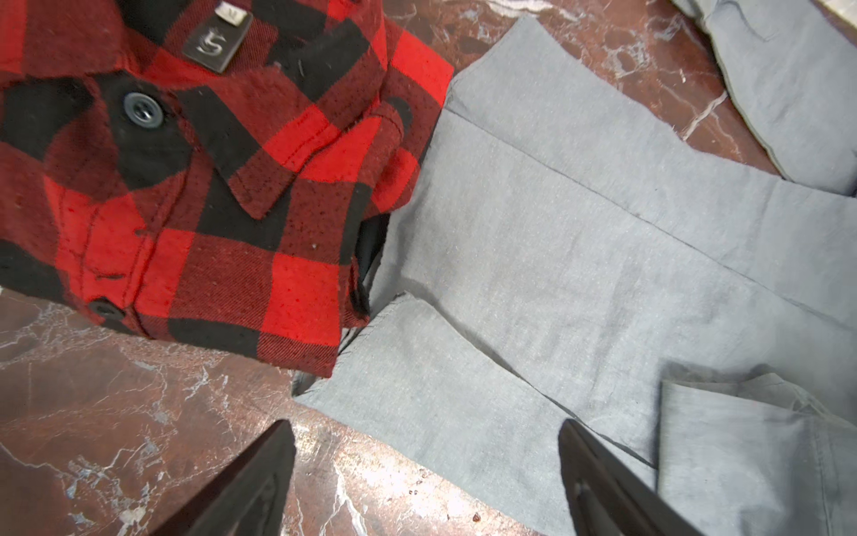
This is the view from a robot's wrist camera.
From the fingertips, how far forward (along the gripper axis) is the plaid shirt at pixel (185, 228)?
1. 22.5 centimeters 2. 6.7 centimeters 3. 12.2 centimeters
2.
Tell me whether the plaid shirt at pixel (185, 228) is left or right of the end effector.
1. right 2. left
2.
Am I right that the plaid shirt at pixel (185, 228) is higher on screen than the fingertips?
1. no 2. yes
2.
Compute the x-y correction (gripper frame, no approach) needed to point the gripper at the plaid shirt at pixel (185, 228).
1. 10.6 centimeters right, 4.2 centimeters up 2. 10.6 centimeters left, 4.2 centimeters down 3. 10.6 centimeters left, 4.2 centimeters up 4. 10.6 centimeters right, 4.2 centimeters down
3.
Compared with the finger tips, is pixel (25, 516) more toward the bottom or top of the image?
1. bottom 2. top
1.
